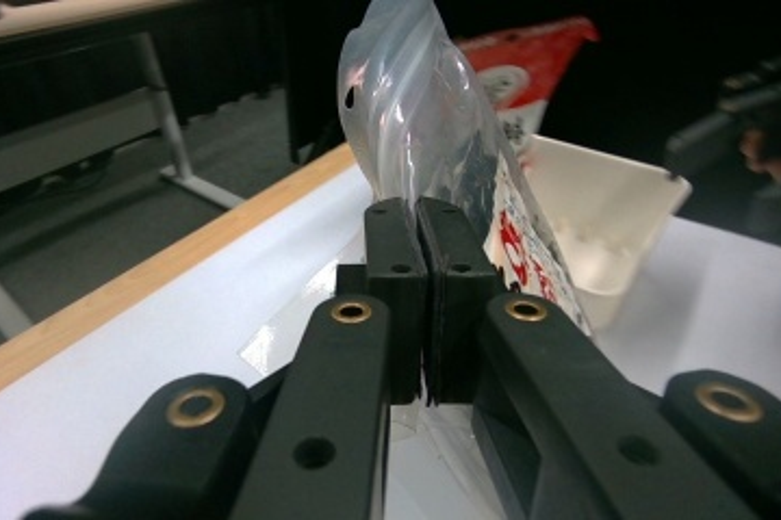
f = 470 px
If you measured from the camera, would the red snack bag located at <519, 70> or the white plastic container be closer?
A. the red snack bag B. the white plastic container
A
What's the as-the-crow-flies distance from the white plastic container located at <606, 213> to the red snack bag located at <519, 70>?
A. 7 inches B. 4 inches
A
